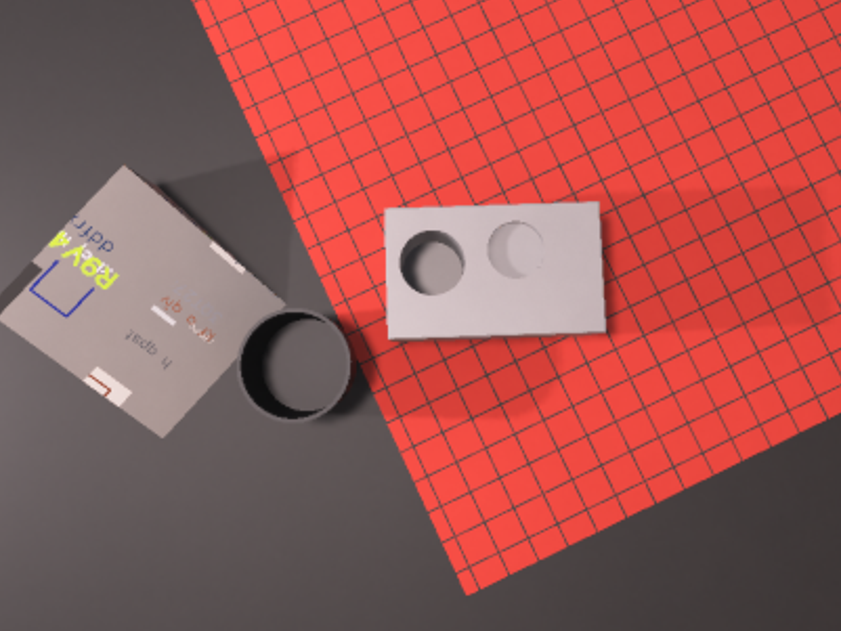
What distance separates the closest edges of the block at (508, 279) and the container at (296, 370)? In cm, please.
1.7

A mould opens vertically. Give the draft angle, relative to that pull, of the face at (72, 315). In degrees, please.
61

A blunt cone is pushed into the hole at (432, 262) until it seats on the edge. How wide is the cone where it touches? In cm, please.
2.8

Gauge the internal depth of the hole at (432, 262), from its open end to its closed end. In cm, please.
4.0

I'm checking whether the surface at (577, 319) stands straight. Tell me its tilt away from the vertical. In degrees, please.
90

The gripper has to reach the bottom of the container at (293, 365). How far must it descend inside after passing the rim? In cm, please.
4.6

